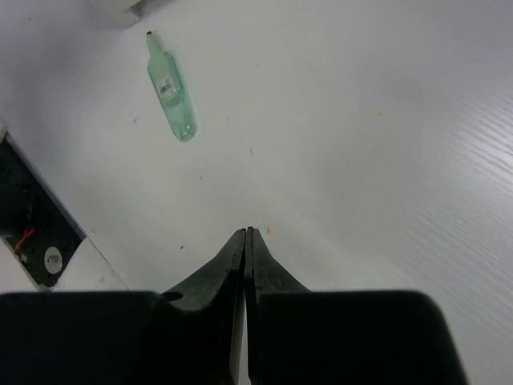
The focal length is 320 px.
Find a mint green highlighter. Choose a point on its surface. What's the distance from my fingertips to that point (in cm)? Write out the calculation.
Where the fingertips would meet: at (246, 235), depth ~ 14.9 cm
Mint green highlighter: at (163, 68), depth ~ 28.2 cm
Ahead = object depth - fingertip depth = 28.2 - 14.9 = 13.3 cm
Right of the fingertips ~ -8.0 cm
Down from the fingertips ~ -13.2 cm
Distance = sqrt(ahead**2 + right**2 + down**2) = sqrt(13.3**2 + (-8.0)**2 + (-13.2)**2) = 20.4 cm
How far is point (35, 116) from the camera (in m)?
0.383
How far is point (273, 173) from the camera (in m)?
0.246
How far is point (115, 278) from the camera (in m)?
0.315
